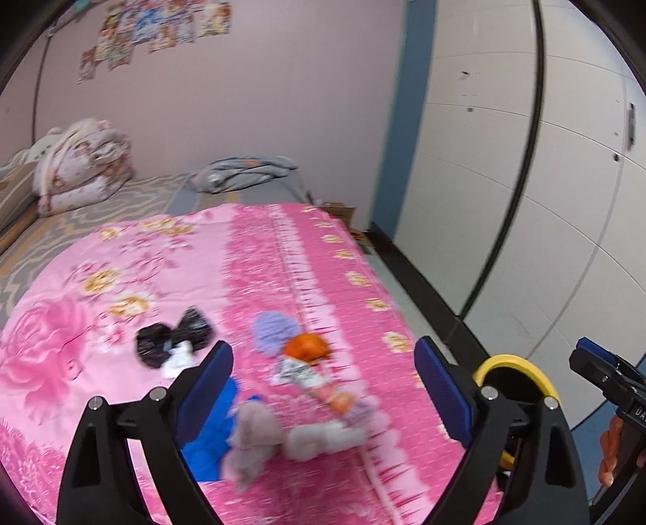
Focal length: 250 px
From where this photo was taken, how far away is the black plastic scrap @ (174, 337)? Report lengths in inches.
11.2in
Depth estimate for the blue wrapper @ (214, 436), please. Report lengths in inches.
7.7in
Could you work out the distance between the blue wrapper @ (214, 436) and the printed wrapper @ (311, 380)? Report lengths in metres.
0.129m
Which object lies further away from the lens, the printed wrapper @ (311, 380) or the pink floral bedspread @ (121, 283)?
The pink floral bedspread
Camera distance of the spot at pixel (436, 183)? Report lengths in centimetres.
114.2cm
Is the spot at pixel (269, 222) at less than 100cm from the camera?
Yes
